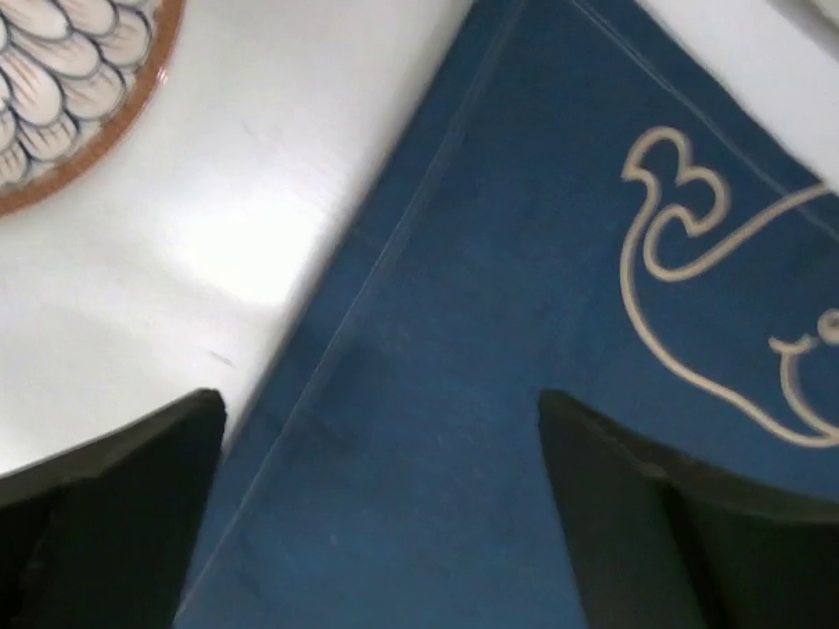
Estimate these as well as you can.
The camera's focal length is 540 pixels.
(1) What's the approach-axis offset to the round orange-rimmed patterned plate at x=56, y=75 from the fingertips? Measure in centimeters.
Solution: 12.8 centimeters.
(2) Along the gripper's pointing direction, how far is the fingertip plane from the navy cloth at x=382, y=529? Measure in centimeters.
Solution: 1.4 centimeters.
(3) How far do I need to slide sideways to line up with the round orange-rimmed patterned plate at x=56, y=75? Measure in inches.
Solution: 5.0 inches to the left.
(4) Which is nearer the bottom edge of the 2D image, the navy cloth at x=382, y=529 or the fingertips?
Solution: The navy cloth at x=382, y=529.
